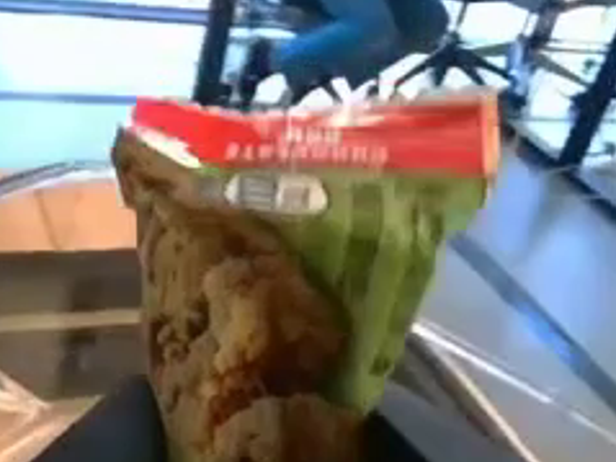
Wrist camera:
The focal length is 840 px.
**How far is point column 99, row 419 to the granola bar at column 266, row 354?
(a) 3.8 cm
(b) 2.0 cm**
b

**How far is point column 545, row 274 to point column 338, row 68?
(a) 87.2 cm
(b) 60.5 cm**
a

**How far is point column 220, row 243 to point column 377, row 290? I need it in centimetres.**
1.6 cm

